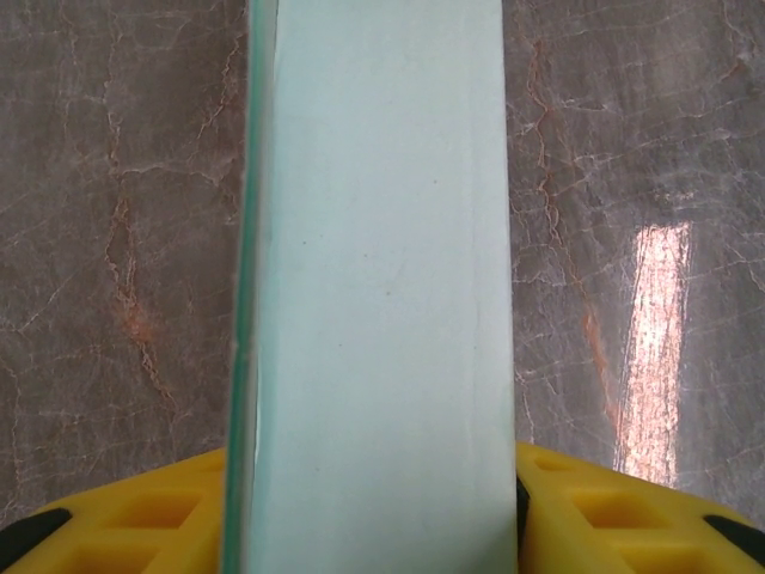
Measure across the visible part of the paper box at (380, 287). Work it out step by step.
True span ≈ 4.2 cm
Edge pixels: (245, 287), (510, 287)
Span in the image = 510 − 245 = 265 px
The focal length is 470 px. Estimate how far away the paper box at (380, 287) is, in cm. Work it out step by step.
Depth = focal length × true span ÷ span in the image = 470 × 4.2 ÷ 265 = 7.4 cm
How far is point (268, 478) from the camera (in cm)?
6.7
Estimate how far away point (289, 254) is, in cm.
7.3
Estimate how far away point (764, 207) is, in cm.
17.6
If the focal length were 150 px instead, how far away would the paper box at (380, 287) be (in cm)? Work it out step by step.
Depth = focal length × true span ÷ span in the image = 150 × 4.2 ÷ 265 = 2.4 cm
